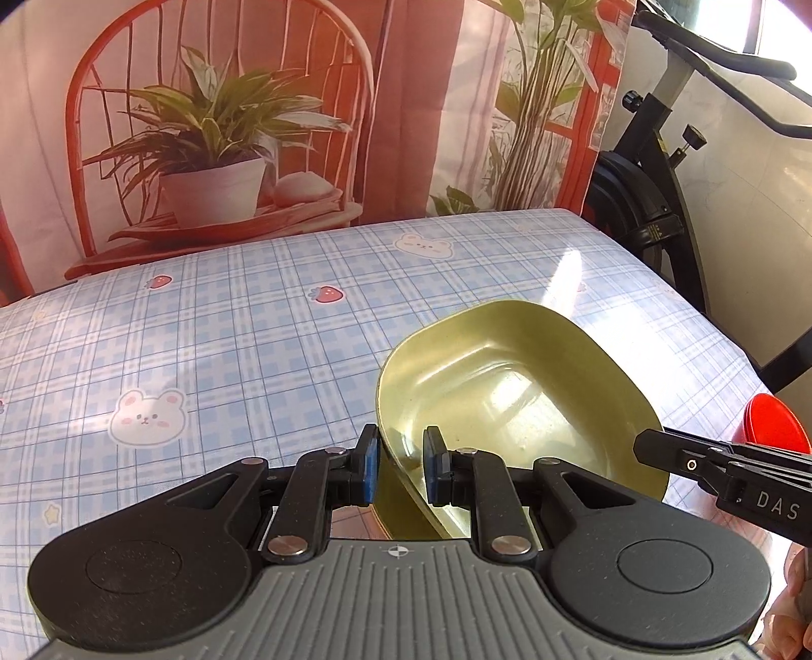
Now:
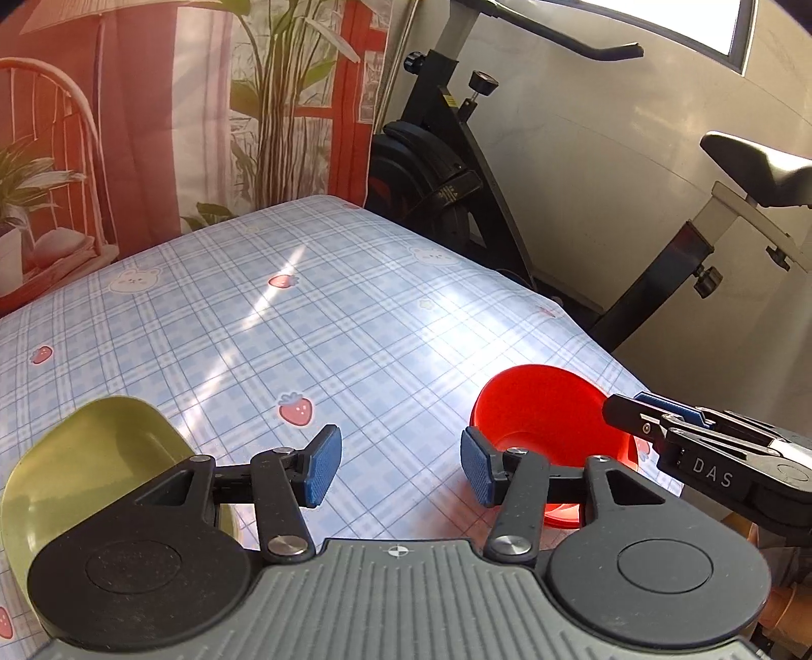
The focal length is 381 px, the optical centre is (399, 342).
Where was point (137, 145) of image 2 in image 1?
[408, 116]
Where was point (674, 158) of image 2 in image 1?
out of view
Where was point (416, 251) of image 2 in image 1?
[657, 284]
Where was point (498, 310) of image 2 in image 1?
[718, 349]
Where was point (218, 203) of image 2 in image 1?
[465, 192]
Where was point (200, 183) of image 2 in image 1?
[455, 169]
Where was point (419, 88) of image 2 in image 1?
[634, 126]
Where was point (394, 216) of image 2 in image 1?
hidden
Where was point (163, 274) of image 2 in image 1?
[456, 249]
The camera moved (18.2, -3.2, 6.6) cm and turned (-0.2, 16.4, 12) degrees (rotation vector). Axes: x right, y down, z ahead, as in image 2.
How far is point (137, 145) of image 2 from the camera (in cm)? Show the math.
Same point in image 1: (408, 116)
Lens distortion: too large to triangulate
Depth by eye ≈ 39.1 cm
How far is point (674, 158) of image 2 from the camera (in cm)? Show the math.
Same point in image 1: out of view, so can't triangulate
Depth by eye ≈ 60.5 cm
